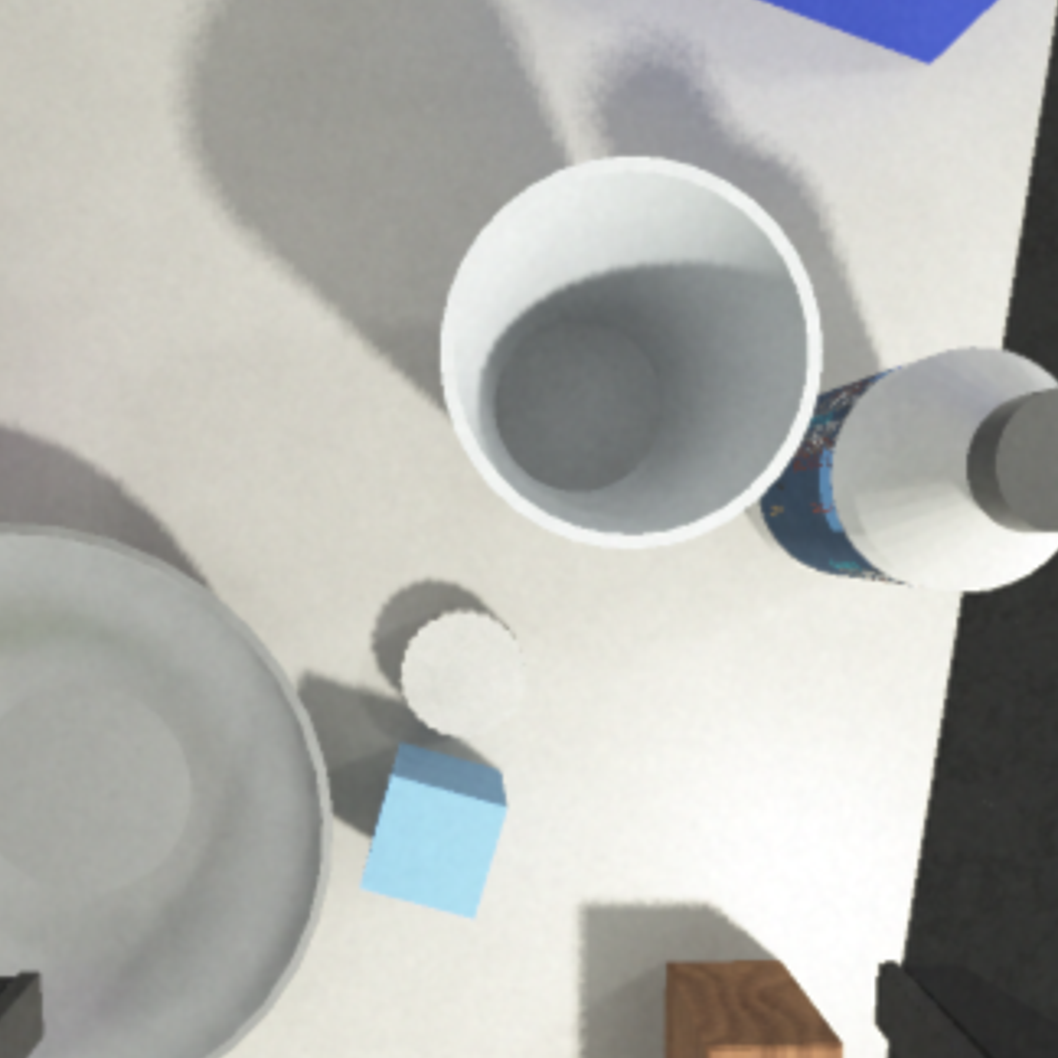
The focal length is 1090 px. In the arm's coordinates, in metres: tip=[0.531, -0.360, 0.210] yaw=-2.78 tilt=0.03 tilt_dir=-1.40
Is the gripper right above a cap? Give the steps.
Cap: at (465, 674)
Where the gripper would land: (458, 680)
Gap right in the image ≈ 0.002 m
Gap up in the image ≈ 0.002 m
Image right, in the arm's axes = (cos(yaw), sin(yaw)) = (cos(-2.78), sin(-2.78)) = (-0.935, -0.354)
Image up, in the arm's axes = (-sin(yaw), cos(yaw)) = (0.354, -0.935)
Move = gap right * image right + gap up * image up = 0.002 * (-0.935, -0.354) + 0.002 * (0.354, -0.935) = (-0.001, -0.003) m
Target = tip + move = (0.531, -0.360) + (-0.001, -0.003) = (0.530, -0.363) m
Length of the move = sqrt((-0.001)^2 + (-0.003)^2) = 0.003 m
Lined up (within 0.02 m)? 0.003 < 0.02, so yes
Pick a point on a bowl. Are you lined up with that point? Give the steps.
Bowl: at (24, 808)
Where the gripper would land: (458, 680)
Gap right in the image ≈ -0.143 m
Gap up in the image ≈ -0.043 m
Image right, in the arm's axes = (cos(yaw), sin(yaw)) = (cos(-2.78), sin(-2.78)) = (-0.935, -0.354)
Image up, in the arm's axes = (-sin(yaw), cos(yaw)) = (0.354, -0.935)
Move = gap right * image right + gap up * image up = -0.143 * (-0.935, -0.354) + (-0.043) * (0.354, -0.935) = (0.118, 0.091) m
Target = tip + move = (0.531, -0.360) + (0.118, 0.091) = (0.649, -0.269) m
Length of the move = sqrt(0.118^2 + 0.091^2) = 0.149 m
Lined up (within 0.02 m)? 0.149 >= 0.02, so no
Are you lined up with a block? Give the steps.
Block: at (435, 831)
Where the gripper would land: (458, 680)
Gap right in the image ≈ -0.008 m
Gap up in the image ≈ -0.040 m
Image right, in the arm's axes = (cos(yaw), sin(yaw)) = (cos(-2.78), sin(-2.78)) = (-0.935, -0.354)
Image up, in the arm's axes = (-sin(yaw), cos(yaw)) = (0.354, -0.935)
Move = gap right * image right + gap up * image up = -0.008 * (-0.935, -0.354) + (-0.040) * (0.354, -0.935) = (-0.007, 0.040) m
Target = tip + move = (0.531, -0.360) + (-0.007, 0.040) = (0.524, -0.320) m
Length of the move = sqrt((-0.007)^2 + 0.040^2) = 0.041 m
Lined up (within 0.02 m)? 0.041 >= 0.02, so no
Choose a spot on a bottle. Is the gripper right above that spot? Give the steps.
Bottle: at (948, 471)
Where the gripper would land: (458, 680)
Gap right in the image ≈ 0.108 m
Gap up in the image ≈ 0.061 m
Image right, in the arm's axes = (cos(yaw), sin(yaw)) = (cos(-2.78), sin(-2.78)) = (-0.935, -0.354)
Image up, in the arm's axes = (-sin(yaw), cos(yaw)) = (0.354, -0.935)
Move = gap right * image right + gap up * image up = 0.108 * (-0.935, -0.354) + 0.061 * (0.354, -0.935) = (-0.079, -0.095) m
Target = tip + move = (0.531, -0.360) + (-0.079, -0.095) = (0.452, -0.455) m
Length of the move = sqrt((-0.079)^2 + (-0.095)^2) = 0.124 m
Lined up (within 0.02 m)? 0.124 >= 0.02, so no
